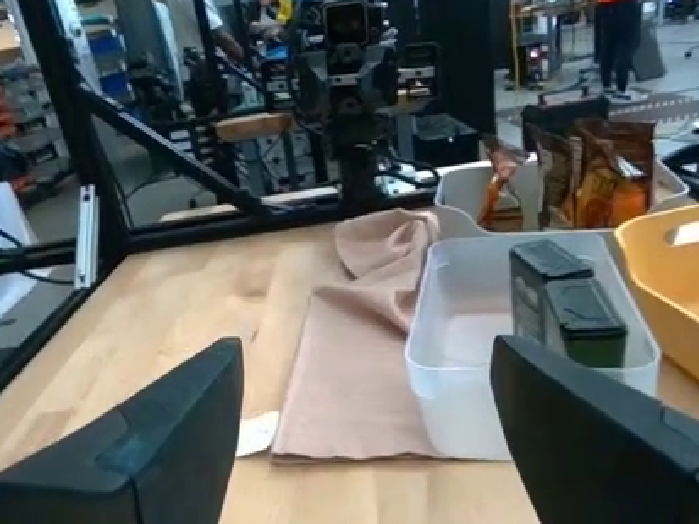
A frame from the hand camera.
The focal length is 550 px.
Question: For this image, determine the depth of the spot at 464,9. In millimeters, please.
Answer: 2949 mm or so.

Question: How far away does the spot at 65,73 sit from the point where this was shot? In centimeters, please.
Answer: About 68.2 cm.

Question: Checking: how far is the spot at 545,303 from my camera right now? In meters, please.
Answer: It's 0.315 m away.

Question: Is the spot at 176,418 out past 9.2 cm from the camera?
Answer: No.

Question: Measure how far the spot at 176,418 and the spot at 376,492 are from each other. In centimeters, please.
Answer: Looks like 26.2 cm.

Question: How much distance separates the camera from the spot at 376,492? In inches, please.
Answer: Around 11.9 in.

